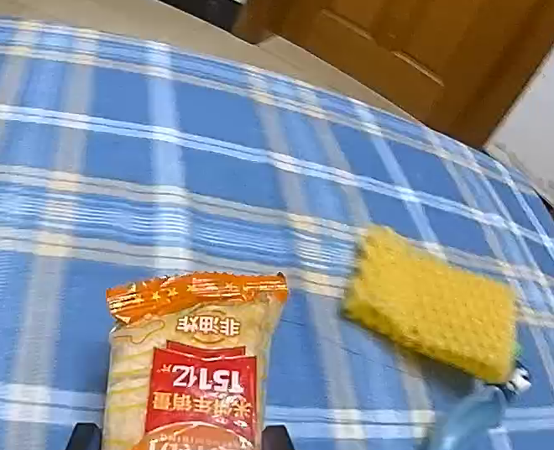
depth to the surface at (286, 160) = 29 cm
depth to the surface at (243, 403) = 11 cm
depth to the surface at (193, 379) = 12 cm
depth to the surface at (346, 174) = 30 cm
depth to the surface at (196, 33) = 175 cm
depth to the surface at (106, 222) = 20 cm
